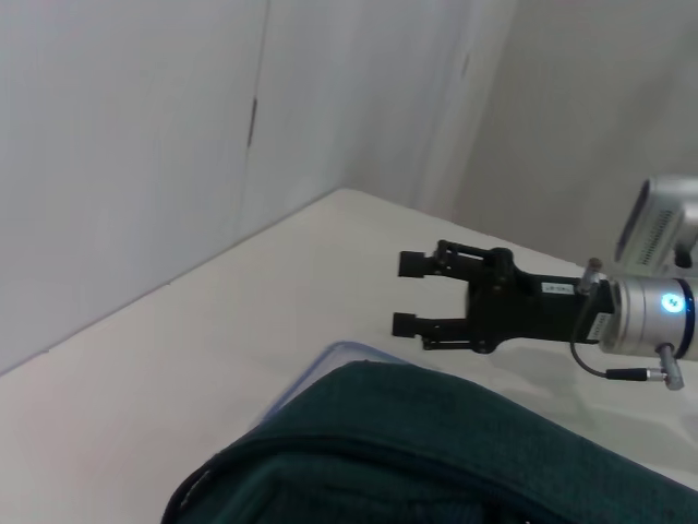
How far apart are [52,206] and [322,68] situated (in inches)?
13.56

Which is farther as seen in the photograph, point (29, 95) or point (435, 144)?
point (435, 144)

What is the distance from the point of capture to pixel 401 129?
990 millimetres

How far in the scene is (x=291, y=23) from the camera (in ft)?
1.895

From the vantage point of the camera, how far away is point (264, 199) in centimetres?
66.4

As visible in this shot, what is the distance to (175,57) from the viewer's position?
45.3 centimetres

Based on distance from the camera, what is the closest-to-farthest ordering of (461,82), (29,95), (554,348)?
(29,95)
(554,348)
(461,82)

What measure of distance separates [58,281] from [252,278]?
0.655 feet

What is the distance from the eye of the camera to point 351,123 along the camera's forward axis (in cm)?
79.7

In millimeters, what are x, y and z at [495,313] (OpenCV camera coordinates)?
(105, 33, 454)

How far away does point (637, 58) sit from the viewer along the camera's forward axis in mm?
1358

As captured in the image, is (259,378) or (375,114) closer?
(259,378)

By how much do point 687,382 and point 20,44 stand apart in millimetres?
599

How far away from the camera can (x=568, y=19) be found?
138.8 centimetres

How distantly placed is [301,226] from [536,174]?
0.948 meters

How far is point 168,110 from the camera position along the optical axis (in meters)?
0.468

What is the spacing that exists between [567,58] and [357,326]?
1075 mm

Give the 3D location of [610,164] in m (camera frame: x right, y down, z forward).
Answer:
(0.581, -0.219, 1.452)

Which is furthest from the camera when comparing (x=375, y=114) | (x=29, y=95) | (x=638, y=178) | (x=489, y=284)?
(x=638, y=178)

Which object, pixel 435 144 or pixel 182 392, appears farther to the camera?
pixel 435 144

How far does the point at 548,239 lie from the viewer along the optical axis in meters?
1.570

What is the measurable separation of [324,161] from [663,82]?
922 millimetres

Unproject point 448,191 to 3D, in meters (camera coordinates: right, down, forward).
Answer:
(0.244, -0.168, 1.516)
